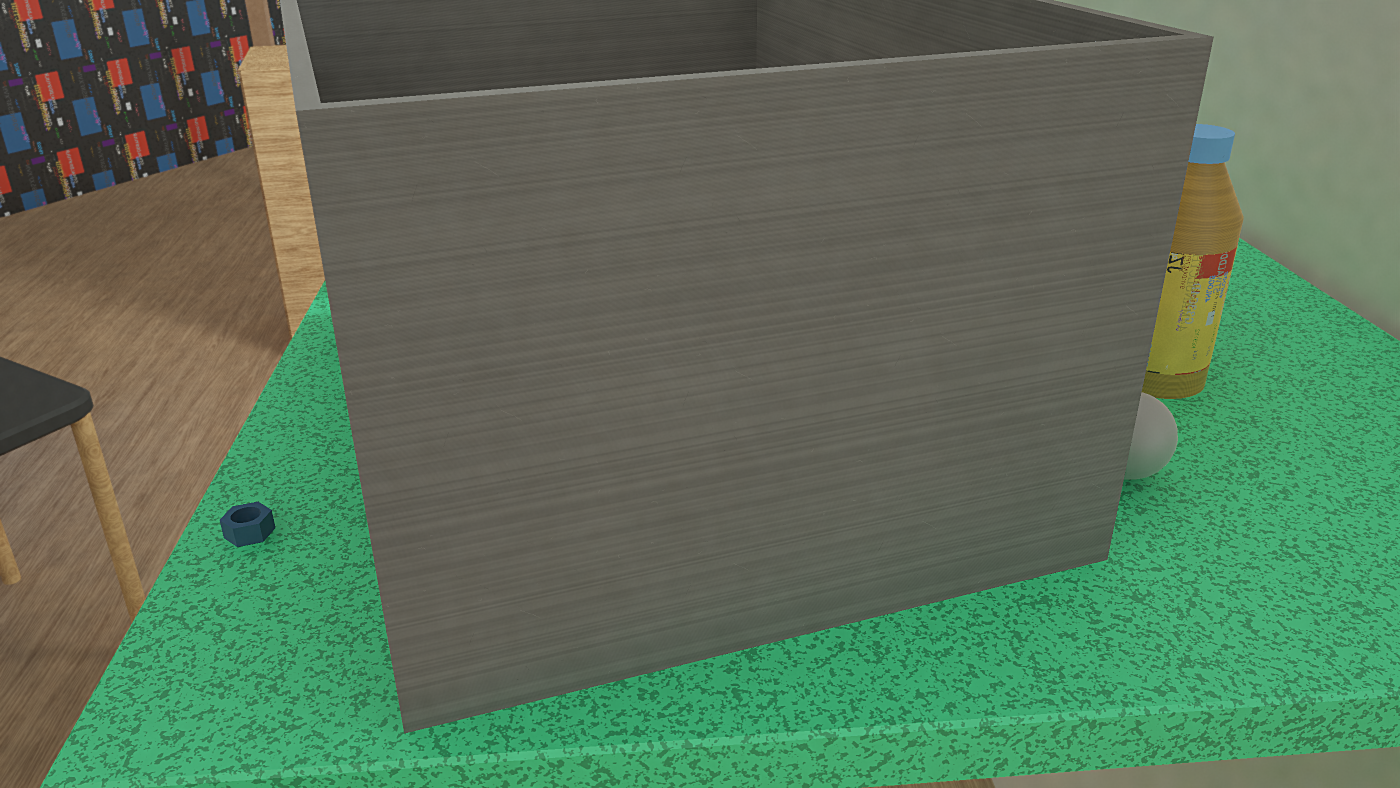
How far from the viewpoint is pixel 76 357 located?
8.905ft

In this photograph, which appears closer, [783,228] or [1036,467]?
[783,228]

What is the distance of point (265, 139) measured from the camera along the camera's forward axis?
8.038 ft

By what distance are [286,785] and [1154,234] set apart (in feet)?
1.20

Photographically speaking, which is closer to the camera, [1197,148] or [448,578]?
[448,578]

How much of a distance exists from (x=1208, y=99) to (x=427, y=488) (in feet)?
2.58

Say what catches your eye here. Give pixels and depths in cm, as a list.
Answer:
- nut (247, 524): 49.0 cm

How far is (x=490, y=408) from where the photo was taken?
0.35 m

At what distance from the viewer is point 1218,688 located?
0.41 metres

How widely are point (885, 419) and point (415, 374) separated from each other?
17.0cm

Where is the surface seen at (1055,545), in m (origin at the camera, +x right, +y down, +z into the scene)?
(0.150, 0.064, 0.465)

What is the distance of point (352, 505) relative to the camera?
52.2cm

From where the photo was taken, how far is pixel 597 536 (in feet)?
1.26

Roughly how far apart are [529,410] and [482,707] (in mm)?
120

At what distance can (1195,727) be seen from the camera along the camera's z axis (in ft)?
1.33

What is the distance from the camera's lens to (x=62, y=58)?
3724mm

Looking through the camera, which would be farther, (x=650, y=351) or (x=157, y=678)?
(x=157, y=678)

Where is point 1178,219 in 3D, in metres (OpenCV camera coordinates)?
(0.247, -0.090, 0.570)
